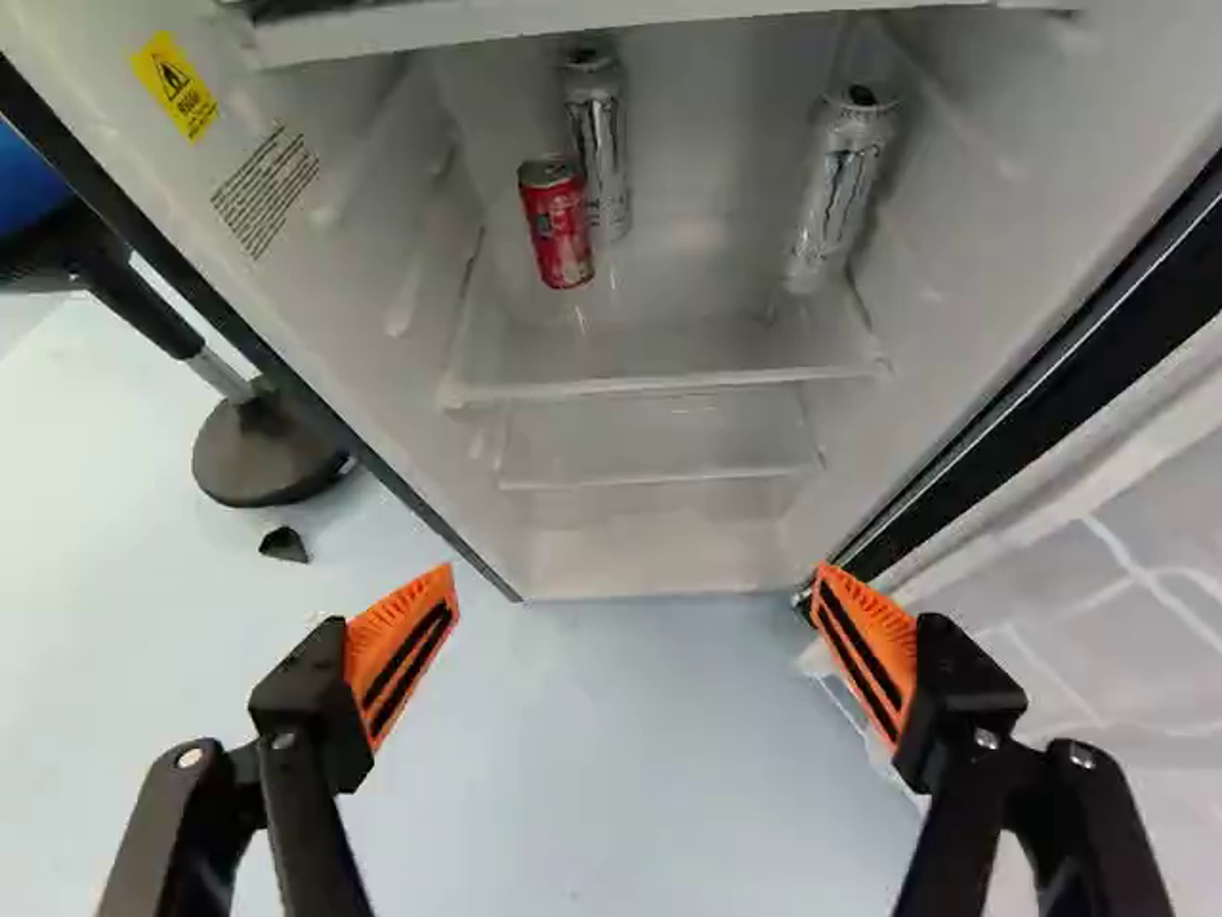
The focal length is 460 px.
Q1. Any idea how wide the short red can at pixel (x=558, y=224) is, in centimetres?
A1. About 5cm

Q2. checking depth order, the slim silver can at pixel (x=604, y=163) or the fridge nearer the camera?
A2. The fridge

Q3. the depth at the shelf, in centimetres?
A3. About 40cm

